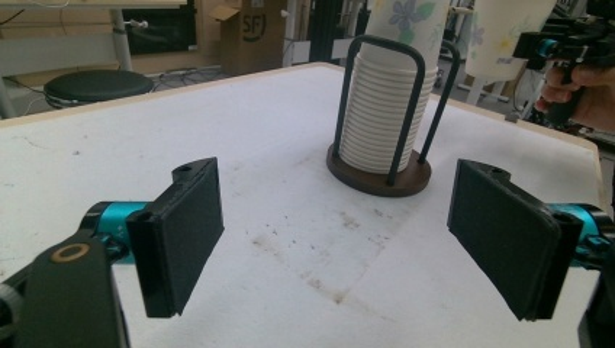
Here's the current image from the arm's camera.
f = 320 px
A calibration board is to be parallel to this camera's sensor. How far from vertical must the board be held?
32°
